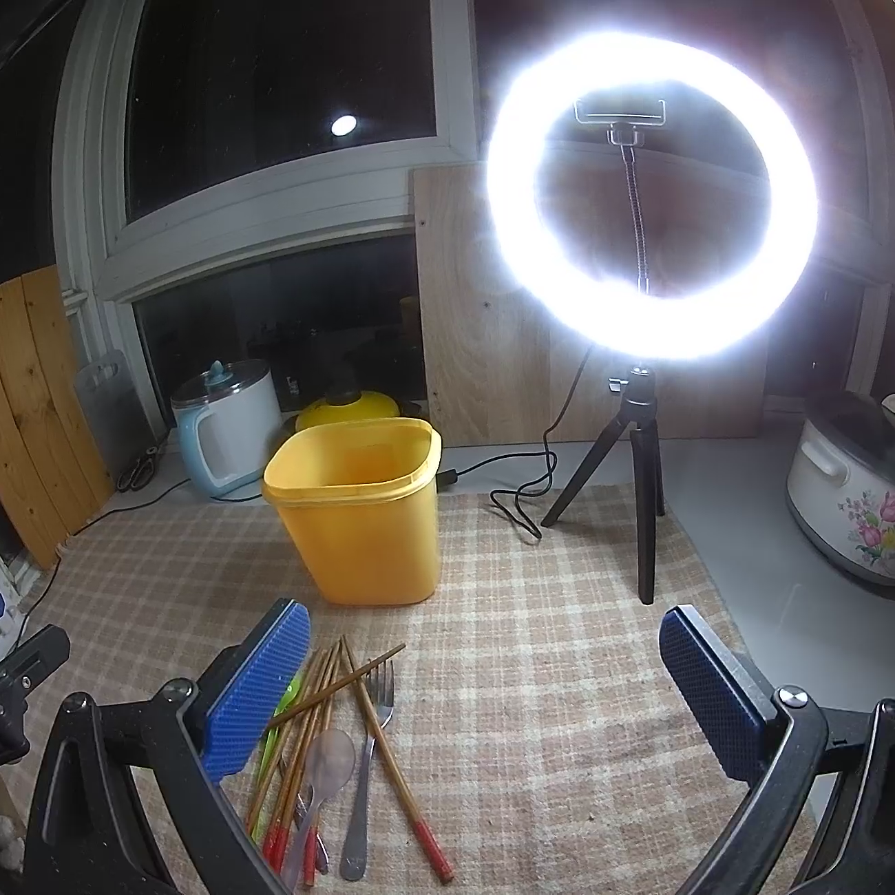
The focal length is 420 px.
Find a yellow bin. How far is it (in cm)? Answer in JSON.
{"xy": [349, 489], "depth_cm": 29.5}
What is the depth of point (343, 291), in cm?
62.3
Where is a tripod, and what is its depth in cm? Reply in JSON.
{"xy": [636, 393], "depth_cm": 33.5}
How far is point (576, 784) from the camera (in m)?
0.229
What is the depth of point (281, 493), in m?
0.297
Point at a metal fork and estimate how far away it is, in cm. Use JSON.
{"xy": [380, 681], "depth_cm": 30.9}
